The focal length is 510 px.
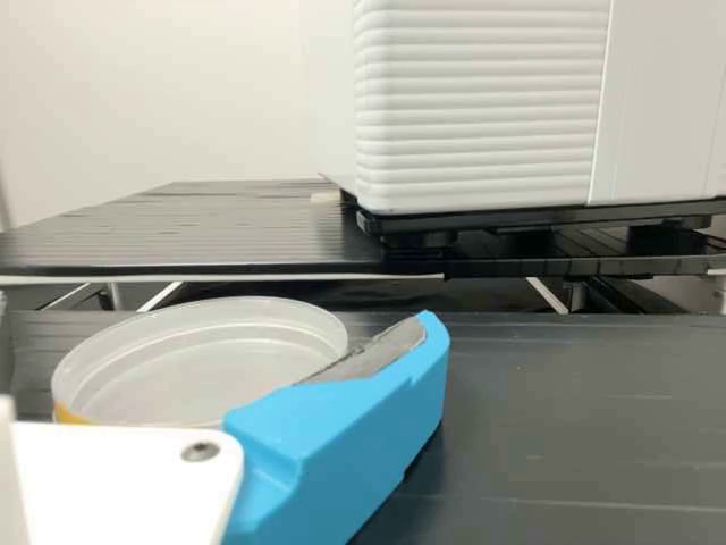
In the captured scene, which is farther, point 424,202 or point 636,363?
point 424,202

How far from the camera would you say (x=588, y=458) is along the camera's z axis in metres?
0.150

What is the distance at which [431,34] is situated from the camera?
25.3 cm

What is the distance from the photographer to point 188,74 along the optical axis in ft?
2.928

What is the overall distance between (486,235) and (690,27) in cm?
17.2

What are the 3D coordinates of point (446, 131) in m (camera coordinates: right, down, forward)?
(0.044, -0.074, 0.271)

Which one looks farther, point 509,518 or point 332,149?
point 332,149

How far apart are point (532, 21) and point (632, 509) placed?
225mm

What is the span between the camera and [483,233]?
15.20 inches

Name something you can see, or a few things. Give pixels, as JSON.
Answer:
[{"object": "dish", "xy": [199, 366]}]

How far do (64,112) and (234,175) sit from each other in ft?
1.043

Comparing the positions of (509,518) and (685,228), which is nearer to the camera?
(509,518)

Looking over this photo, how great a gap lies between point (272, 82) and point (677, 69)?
0.736 m

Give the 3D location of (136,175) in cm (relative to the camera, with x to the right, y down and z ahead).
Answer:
(-42.2, -17.8, 95.7)

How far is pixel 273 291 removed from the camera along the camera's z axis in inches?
14.41

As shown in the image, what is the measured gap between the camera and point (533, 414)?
6.69 inches

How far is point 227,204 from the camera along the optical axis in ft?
1.893

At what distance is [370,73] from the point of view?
0.846ft
